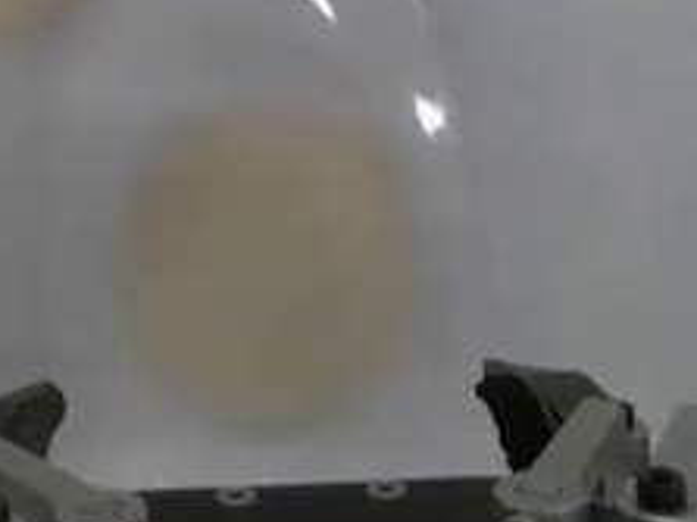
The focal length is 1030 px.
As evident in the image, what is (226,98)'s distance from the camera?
30.1cm

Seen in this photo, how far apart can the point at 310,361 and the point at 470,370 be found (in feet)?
0.189

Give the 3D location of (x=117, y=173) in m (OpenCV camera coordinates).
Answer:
(-0.066, -0.025, 0.287)

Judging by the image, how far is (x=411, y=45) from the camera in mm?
323

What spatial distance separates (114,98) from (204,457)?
0.349 ft

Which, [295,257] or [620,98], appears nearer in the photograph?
[295,257]

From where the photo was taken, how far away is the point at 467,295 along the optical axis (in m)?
0.343

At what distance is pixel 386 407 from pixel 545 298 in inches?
2.91

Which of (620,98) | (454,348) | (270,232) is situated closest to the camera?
(270,232)

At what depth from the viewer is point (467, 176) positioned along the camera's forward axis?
0.345 m

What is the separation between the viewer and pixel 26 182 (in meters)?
0.275

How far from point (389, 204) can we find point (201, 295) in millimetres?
67

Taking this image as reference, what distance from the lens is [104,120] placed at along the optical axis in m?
0.285

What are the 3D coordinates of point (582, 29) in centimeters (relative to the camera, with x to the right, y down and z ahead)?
(8.3, -8.3, 37.3)

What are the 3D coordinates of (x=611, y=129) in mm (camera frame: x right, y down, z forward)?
(93, -48, 379)

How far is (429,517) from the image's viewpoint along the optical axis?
0.164 m

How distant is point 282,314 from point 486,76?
0.362ft

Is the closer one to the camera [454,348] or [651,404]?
[454,348]

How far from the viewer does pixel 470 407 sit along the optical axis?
1.131 ft

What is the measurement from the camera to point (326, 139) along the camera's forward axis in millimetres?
316

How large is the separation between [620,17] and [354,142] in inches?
4.97

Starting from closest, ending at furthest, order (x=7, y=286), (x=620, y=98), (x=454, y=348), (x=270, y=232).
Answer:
(x=7, y=286) < (x=270, y=232) < (x=454, y=348) < (x=620, y=98)

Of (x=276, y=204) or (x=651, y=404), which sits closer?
(x=276, y=204)
